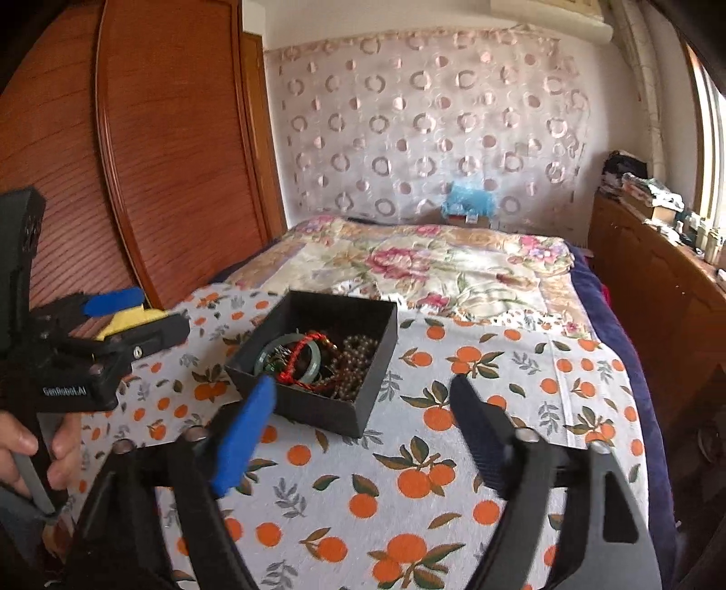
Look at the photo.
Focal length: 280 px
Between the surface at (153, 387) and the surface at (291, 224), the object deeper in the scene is the surface at (291, 224).
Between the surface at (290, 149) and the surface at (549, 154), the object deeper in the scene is the surface at (290, 149).
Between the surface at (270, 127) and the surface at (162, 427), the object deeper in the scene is the surface at (270, 127).
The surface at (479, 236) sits 1.2 m from the camera.
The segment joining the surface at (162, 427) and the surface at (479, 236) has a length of 1.3 m.
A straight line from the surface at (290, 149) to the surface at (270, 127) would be 0.3 m long.
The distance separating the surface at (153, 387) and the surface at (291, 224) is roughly 2.3 m.
